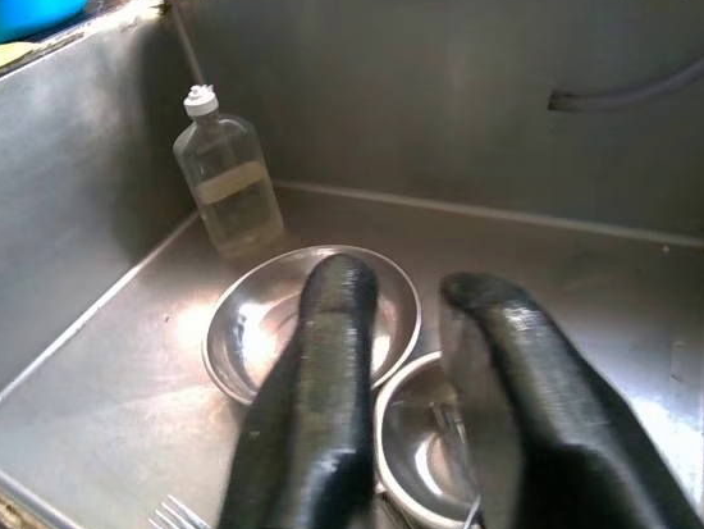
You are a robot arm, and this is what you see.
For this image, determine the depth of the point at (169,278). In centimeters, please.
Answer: 53.8cm
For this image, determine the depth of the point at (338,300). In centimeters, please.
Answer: 8.0cm
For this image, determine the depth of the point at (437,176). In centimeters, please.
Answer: 50.8cm
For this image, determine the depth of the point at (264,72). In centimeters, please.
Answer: 52.8cm
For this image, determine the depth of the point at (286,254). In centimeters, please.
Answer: 53.1cm
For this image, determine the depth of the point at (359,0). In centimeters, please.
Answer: 42.8cm
